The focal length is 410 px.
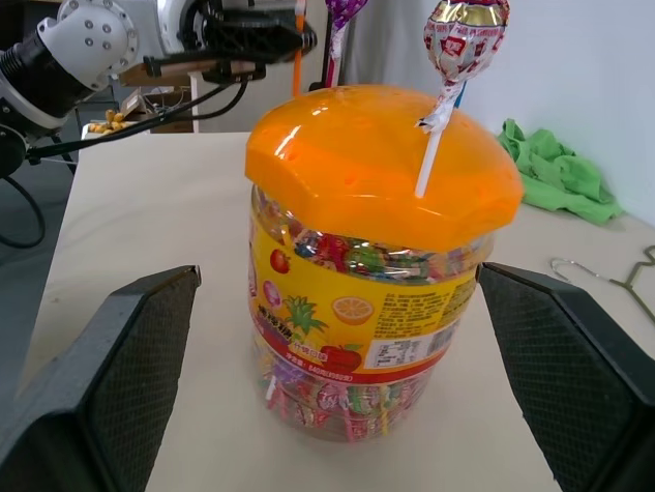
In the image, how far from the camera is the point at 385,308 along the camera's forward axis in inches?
7.75

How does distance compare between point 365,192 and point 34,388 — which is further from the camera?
point 365,192

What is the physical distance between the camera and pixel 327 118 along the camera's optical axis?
0.191 metres

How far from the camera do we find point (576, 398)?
0.066 metres

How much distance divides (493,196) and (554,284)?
0.358 ft

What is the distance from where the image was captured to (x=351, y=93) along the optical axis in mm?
218

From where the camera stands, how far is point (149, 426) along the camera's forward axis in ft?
0.231

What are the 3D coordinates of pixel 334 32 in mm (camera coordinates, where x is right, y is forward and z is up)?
(4, 235, 124)

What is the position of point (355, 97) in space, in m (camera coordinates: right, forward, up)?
(0.014, 0.209, 0.076)

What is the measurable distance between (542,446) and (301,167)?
5.28 inches

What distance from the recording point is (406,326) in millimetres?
207

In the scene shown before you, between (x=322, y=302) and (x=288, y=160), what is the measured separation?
0.071 metres

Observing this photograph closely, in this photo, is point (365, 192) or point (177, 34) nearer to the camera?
point (365, 192)

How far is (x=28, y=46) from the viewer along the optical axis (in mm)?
282

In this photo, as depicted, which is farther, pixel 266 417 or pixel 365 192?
pixel 266 417

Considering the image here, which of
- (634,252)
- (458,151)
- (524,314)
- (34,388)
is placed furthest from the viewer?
(634,252)

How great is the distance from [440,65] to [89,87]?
0.932 ft

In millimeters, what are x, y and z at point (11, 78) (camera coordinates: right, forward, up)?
(-226, 286, 120)

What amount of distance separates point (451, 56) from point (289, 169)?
0.079 m

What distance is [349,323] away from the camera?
8.04 inches

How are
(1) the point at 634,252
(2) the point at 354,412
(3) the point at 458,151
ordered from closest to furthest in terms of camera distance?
(3) the point at 458,151 → (2) the point at 354,412 → (1) the point at 634,252

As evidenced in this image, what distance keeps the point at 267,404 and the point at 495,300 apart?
0.760ft

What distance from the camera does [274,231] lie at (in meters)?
0.203
